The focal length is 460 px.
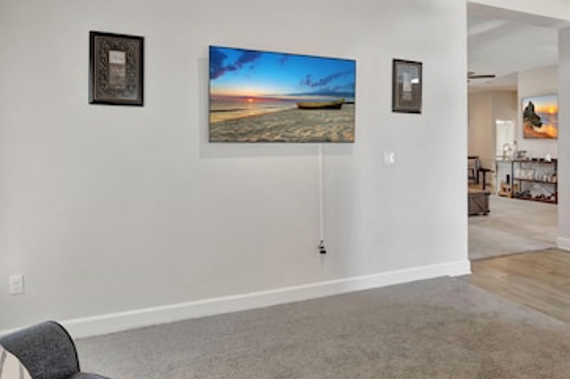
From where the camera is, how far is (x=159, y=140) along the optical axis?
10.2ft

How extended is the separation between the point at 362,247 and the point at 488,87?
9588mm

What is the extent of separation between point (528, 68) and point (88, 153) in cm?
915

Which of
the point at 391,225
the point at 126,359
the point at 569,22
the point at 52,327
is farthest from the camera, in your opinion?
the point at 569,22

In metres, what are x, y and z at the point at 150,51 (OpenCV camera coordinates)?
(-0.87, -0.92, 3.02)

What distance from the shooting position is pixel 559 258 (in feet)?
15.2

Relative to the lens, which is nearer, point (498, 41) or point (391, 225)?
point (391, 225)

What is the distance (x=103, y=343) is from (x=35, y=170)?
1.12 metres

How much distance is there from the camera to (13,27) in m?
2.76

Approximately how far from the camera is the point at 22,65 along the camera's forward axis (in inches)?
110

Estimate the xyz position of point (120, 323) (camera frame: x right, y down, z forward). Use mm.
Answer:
(-1044, 848, 3103)

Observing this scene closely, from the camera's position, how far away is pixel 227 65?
10.4ft

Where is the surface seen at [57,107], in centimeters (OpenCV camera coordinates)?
(-137, -51, 287)

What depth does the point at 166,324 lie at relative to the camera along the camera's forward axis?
3138mm

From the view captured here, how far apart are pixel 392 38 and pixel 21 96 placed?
8.96 ft

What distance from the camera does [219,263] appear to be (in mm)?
3318

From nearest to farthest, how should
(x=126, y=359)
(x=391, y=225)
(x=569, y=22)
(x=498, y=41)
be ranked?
(x=126, y=359) → (x=391, y=225) → (x=569, y=22) → (x=498, y=41)

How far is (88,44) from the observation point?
9.47 ft

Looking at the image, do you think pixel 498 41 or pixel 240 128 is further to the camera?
pixel 498 41

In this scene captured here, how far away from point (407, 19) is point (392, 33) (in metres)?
0.21

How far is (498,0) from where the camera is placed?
4201 millimetres

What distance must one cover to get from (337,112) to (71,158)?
187cm
